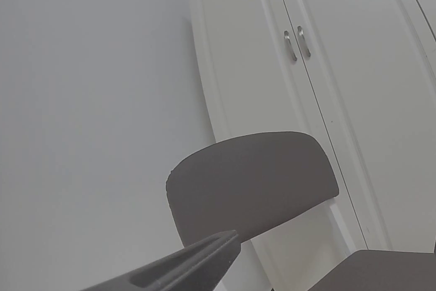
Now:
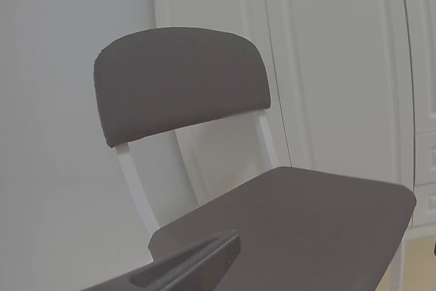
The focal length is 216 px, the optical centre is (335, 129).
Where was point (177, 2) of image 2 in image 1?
[228, 103]
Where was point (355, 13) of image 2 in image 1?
[401, 84]
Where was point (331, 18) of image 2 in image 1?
[379, 95]
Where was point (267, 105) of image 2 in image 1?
[336, 193]
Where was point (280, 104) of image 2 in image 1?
[347, 189]
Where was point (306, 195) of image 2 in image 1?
[397, 283]
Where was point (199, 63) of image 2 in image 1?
[267, 169]
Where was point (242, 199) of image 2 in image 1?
out of view
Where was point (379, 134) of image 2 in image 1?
out of view
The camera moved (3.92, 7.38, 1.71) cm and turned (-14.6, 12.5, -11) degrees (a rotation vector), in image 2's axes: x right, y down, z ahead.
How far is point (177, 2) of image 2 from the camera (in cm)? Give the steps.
In image 1: (228, 103)
Lens distortion: too large to triangulate
Depth ~ 53.5 cm
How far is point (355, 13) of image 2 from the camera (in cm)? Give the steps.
In image 1: (401, 84)
Lens distortion: too large to triangulate
Depth ~ 56.5 cm
